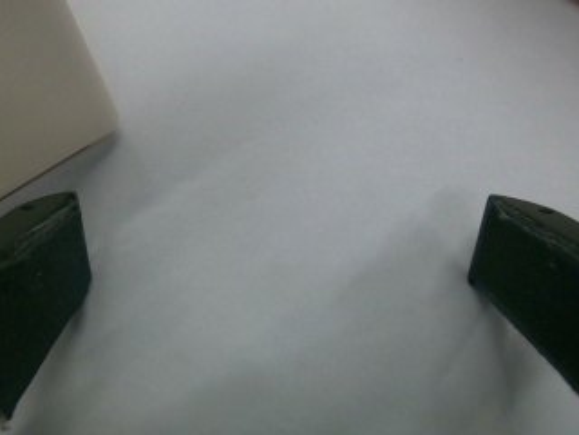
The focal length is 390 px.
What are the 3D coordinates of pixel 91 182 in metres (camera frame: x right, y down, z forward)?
(-0.053, -0.010, 0.101)

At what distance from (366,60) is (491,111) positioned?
41mm

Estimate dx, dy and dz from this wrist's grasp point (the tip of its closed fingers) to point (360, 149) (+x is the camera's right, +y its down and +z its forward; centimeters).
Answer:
(2.1, -2.1, 0.3)

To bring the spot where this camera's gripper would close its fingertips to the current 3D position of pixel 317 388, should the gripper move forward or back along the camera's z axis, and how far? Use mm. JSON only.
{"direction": "back", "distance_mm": 24}

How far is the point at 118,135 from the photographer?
0.354 feet

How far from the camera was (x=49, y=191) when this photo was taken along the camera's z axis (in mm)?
99

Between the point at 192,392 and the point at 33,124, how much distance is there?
2.81 inches

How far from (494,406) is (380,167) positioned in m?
0.064

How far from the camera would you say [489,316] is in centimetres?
9.9

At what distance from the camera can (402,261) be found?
0.103 m

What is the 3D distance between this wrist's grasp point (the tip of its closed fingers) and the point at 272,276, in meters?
0.020

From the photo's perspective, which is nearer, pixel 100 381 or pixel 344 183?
pixel 100 381

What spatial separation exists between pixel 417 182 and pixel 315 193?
0.095 feet

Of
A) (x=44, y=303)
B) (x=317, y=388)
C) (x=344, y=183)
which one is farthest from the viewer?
(x=344, y=183)

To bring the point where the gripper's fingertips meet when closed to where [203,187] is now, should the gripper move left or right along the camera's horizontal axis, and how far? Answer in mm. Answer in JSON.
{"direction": "left", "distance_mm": 23}

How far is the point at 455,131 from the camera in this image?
122mm

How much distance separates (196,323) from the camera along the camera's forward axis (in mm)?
90

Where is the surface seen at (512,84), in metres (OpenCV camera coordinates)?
(0.071, -0.042, 0.132)

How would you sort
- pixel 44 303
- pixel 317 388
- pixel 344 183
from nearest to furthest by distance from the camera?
pixel 44 303, pixel 317 388, pixel 344 183

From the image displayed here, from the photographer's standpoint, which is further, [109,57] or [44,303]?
[109,57]

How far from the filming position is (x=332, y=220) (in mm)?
105

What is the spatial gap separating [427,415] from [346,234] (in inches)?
1.76

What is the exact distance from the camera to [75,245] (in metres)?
0.076

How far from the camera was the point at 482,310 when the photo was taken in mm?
100

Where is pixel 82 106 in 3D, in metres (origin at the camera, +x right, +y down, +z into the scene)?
(-0.052, -0.028, 0.093)

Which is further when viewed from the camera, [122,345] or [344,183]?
[344,183]
